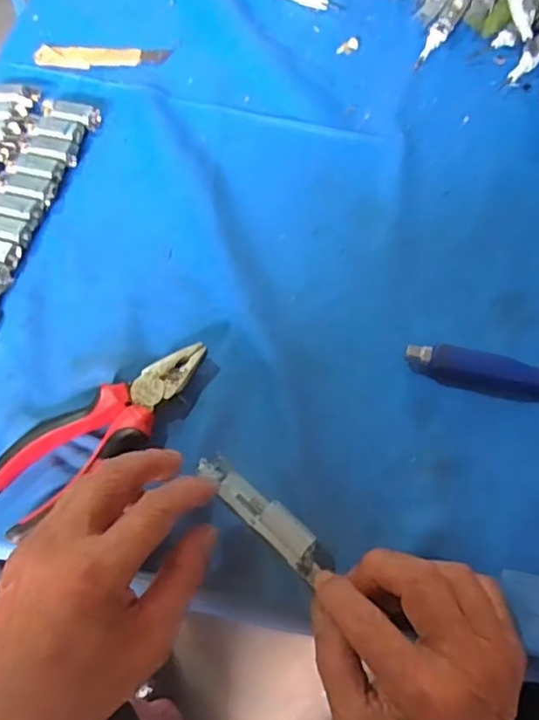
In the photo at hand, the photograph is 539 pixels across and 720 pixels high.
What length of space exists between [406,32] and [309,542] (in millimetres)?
444

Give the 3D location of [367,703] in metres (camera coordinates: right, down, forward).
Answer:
(0.048, 0.169, 0.295)

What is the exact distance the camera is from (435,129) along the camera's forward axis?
1.585 ft

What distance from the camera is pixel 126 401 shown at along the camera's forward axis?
375mm

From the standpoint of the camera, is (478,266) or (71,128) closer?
(478,266)

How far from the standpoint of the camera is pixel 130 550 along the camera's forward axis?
27.2 centimetres

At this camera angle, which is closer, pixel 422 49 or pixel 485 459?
pixel 485 459

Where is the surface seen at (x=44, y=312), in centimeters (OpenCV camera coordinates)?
(-15.6, -3.2, 42.0)

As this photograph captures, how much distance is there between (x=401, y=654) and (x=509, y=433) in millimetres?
158

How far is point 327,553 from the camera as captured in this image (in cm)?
34.7

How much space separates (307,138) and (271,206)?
7.2 cm

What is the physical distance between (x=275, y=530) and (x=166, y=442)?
0.090 meters

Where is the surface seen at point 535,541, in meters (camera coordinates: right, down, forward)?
(0.153, 0.104, 0.347)

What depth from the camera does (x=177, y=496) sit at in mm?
294

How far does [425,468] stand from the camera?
36.6cm

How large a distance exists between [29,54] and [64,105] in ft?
0.306

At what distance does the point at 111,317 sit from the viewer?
41.8cm

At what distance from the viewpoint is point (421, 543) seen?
0.347 meters

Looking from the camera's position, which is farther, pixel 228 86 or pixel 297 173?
pixel 228 86

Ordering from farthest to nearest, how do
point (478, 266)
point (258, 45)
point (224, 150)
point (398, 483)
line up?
point (258, 45), point (224, 150), point (478, 266), point (398, 483)

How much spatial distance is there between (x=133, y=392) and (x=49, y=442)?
5.9 cm

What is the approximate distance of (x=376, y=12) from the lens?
548 millimetres

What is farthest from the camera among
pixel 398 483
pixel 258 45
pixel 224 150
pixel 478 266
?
pixel 258 45
